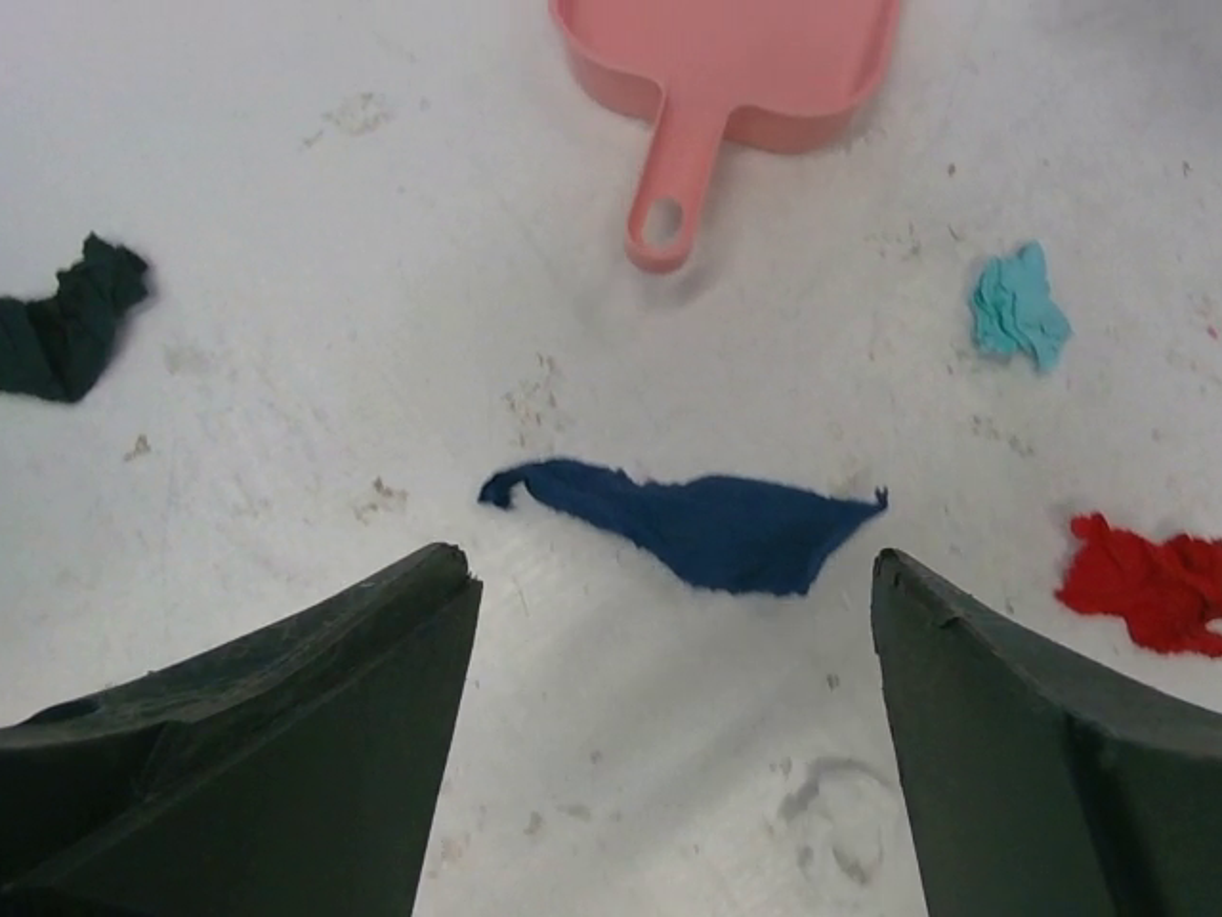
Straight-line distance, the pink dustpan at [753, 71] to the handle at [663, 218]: 9.1 centimetres.
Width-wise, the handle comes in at 2.6 centimetres.
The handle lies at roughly 31.5 centimetres from the camera.
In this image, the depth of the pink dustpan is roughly 35.3 centimetres.
